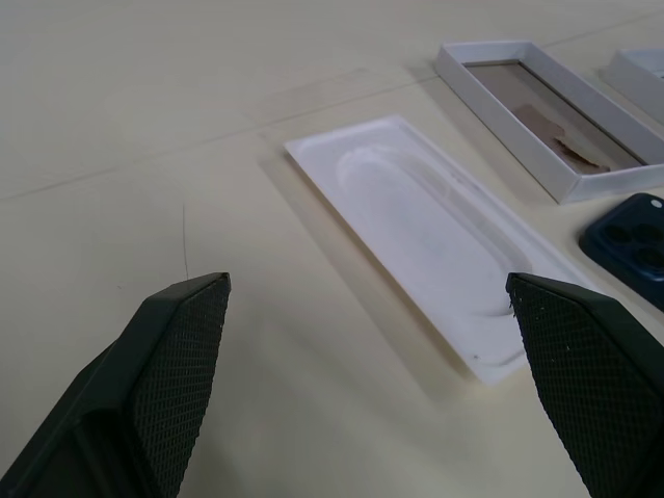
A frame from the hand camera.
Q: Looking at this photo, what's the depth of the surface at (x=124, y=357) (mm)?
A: roughly 62 mm
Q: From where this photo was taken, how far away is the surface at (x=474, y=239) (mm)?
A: roughly 209 mm
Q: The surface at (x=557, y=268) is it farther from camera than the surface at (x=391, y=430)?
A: yes
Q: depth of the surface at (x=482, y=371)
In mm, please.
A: roughly 161 mm
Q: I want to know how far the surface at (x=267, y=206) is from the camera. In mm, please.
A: roughly 209 mm
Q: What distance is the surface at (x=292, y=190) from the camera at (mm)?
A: roughly 218 mm
